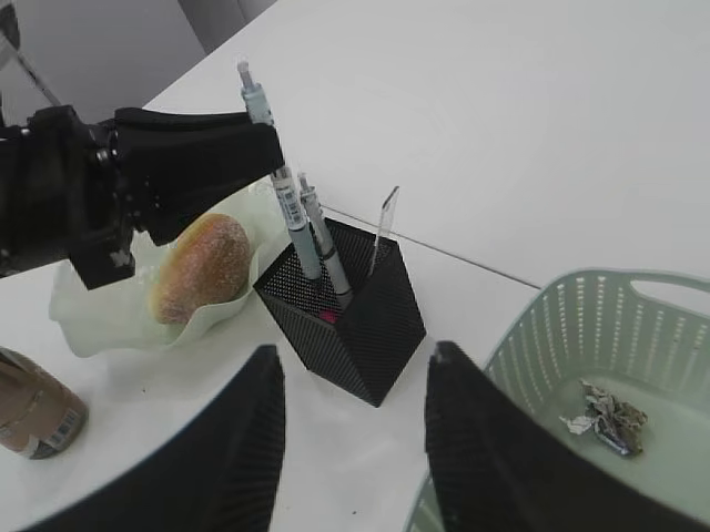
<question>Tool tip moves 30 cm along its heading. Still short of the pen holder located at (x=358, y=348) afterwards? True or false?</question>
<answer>false</answer>
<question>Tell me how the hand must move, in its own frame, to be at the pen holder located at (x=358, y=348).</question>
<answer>right: 0.7 cm, down: 13.0 cm and forward: 18.7 cm</answer>
